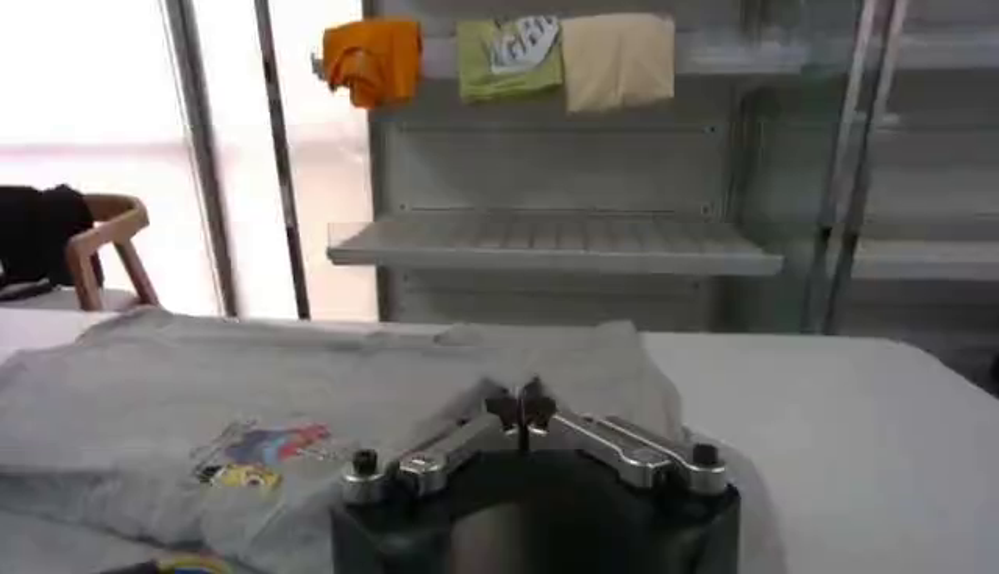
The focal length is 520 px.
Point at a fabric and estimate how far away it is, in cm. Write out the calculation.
Pixel: (615, 44)
Endpoints: (565, 63), (673, 63)
Span in the image = 673 - 565 = 108 px
Real span: about 18.7 cm
Distance = focal length * real span / span in the image = 520 * 18.7 / 108 = 90.0 cm
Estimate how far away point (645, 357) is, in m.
0.449
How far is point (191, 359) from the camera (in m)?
0.457
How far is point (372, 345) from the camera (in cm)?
47.6
